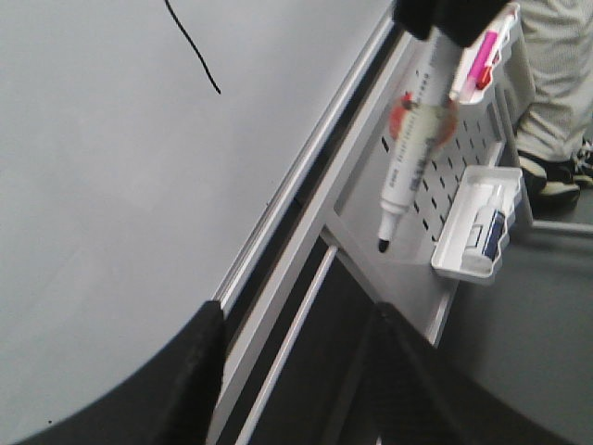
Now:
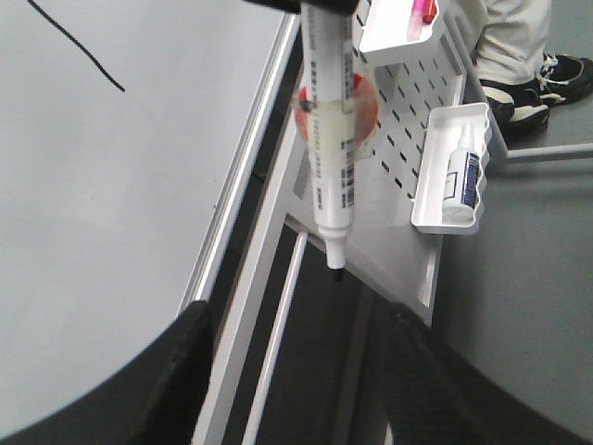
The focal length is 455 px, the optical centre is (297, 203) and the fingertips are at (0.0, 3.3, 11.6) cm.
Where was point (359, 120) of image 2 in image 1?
[442, 129]
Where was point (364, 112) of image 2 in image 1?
[446, 125]
